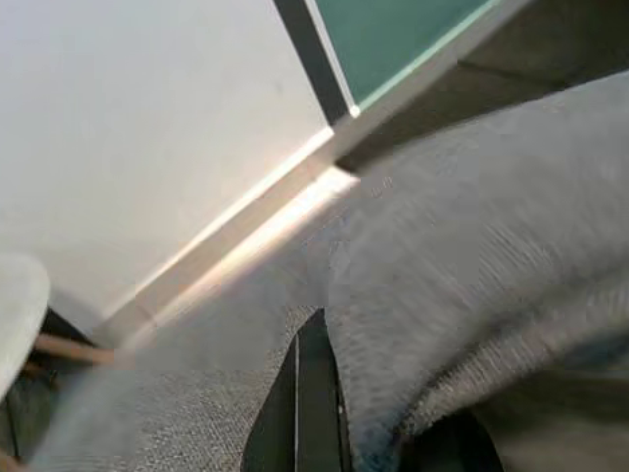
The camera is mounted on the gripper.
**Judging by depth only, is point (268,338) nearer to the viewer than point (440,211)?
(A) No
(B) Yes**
A

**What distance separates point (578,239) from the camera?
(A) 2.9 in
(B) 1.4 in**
A

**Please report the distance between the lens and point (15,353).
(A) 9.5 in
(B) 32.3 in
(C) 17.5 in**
B

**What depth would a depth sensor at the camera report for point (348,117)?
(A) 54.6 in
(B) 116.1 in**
A

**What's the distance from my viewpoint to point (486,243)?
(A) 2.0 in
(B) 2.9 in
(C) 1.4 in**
B

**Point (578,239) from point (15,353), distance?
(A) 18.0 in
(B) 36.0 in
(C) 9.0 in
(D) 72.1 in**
B

